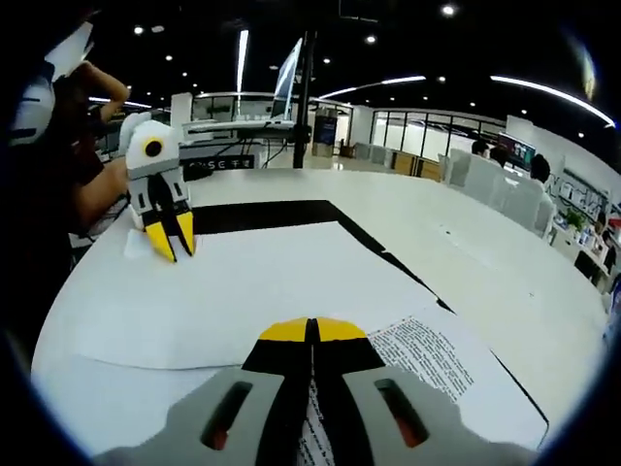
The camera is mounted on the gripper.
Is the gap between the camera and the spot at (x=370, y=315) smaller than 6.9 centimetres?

no

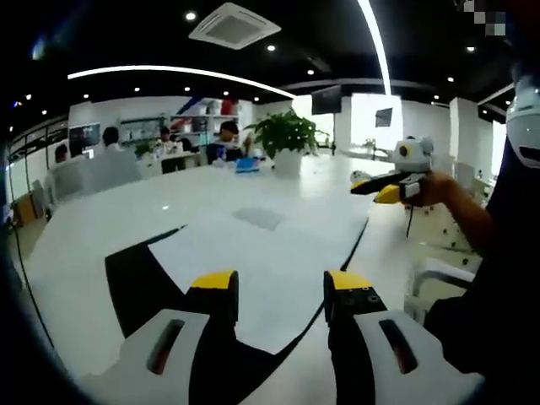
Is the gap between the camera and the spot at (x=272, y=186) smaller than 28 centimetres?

no

